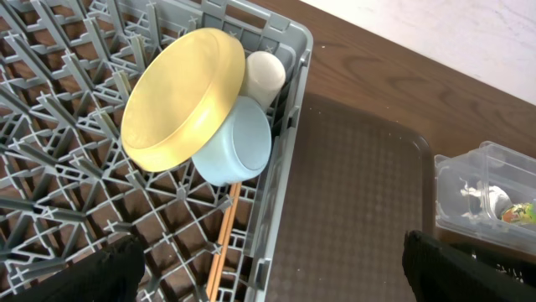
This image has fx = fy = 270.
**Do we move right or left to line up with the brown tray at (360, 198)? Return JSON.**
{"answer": "right"}

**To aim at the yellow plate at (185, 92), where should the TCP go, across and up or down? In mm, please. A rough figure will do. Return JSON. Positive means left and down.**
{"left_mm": 85, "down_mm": -5}

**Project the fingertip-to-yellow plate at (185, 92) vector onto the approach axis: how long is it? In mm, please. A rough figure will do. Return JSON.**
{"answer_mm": 201}

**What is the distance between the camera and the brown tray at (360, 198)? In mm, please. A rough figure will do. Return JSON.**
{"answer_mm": 455}

